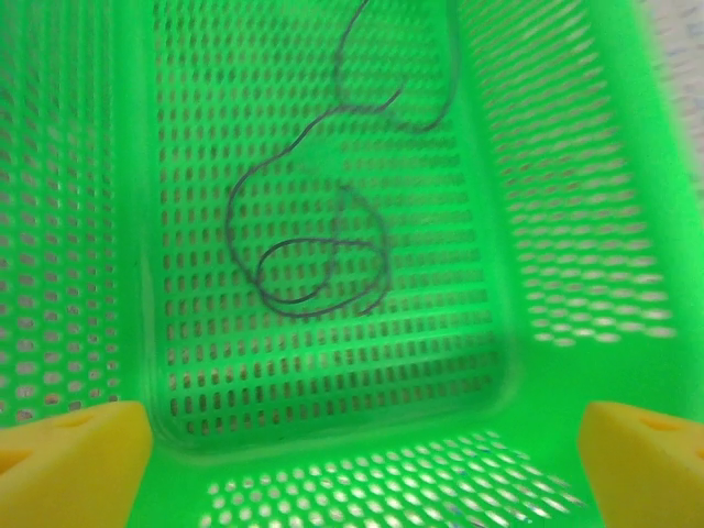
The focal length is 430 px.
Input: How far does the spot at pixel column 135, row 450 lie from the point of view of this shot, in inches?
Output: 3.5 in
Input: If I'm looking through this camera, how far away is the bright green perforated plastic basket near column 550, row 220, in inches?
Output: 8.5 in
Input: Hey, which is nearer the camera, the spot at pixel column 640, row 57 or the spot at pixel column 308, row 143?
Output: the spot at pixel column 640, row 57
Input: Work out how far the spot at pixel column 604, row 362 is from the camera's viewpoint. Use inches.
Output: 7.5 in
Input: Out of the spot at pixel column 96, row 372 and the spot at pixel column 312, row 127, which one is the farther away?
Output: the spot at pixel column 312, row 127
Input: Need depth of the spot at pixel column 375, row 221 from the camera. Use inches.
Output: 9.4 in
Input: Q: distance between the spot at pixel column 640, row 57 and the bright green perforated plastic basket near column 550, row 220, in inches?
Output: 3.0 in
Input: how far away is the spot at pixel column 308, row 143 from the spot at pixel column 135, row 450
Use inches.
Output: 7.4 in
